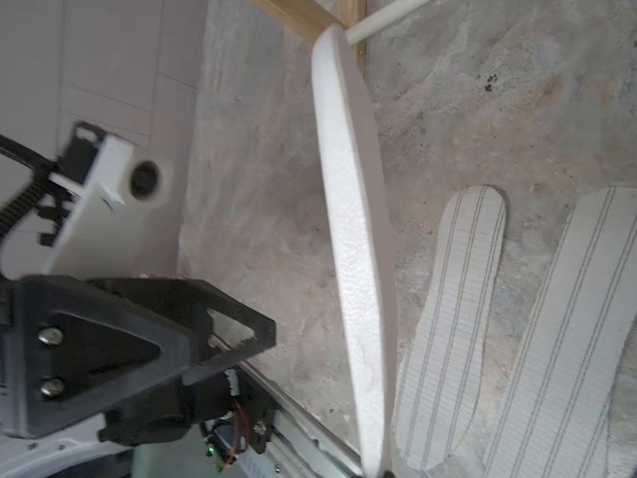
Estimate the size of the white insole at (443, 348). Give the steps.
True size: about 22.1 cm
Opposite edges: (425, 469), (469, 187)
Size in the image = sqrt((469 - 425)^2 + (469 - 187)^2) = 285 px
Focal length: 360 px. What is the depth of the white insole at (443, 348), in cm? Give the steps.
Distance = focal length * true size / size in the image = 360 * 22.1 / 285 = 27.9 cm
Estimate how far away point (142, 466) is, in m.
0.747
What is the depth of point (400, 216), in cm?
33.2
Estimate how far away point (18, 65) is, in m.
0.505
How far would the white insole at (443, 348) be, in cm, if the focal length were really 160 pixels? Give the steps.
Distance = focal length * true size / size in the image = 160 * 22.1 / 285 = 12.4 cm
